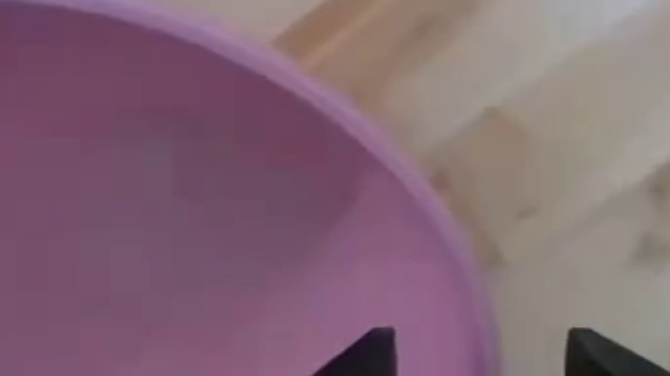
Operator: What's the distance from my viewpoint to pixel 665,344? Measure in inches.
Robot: 8.1
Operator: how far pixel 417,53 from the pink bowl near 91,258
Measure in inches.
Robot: 4.0
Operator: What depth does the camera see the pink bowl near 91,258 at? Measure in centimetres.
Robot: 17.4
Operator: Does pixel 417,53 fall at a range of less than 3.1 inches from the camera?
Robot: No.
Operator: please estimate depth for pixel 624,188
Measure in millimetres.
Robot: 182
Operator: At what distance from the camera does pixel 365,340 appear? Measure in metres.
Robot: 0.097
